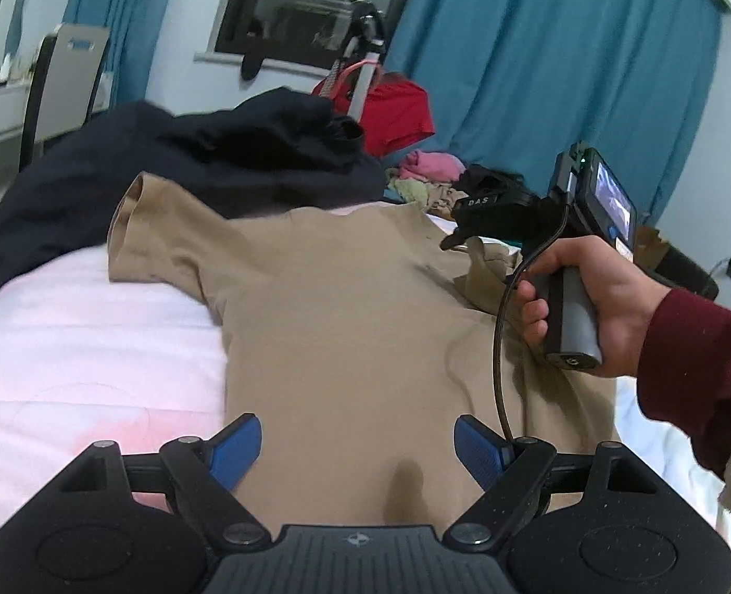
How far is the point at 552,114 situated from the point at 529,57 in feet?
0.896

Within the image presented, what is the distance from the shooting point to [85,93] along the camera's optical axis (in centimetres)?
85.8

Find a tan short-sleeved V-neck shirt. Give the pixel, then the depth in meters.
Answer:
(335, 298), 0.306 meters

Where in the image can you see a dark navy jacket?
[189, 163]

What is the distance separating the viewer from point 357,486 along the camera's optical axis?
0.185 meters

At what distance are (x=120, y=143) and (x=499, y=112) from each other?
1.542 m

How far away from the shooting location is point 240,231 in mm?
323

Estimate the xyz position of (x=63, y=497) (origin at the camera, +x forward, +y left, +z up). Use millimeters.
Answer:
(53, 61, -39)

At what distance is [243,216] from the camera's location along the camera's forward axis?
0.403 metres

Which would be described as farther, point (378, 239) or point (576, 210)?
point (378, 239)

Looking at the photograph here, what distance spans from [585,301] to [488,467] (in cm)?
18.3

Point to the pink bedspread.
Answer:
(69, 345)

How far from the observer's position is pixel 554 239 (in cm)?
26.0

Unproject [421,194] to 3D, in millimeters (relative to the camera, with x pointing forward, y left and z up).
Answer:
(1294, -191, 349)

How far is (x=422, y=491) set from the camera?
193mm

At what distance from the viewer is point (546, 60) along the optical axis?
51.53 inches

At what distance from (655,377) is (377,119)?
1.157m

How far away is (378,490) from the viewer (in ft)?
0.612

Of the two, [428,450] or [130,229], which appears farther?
[130,229]
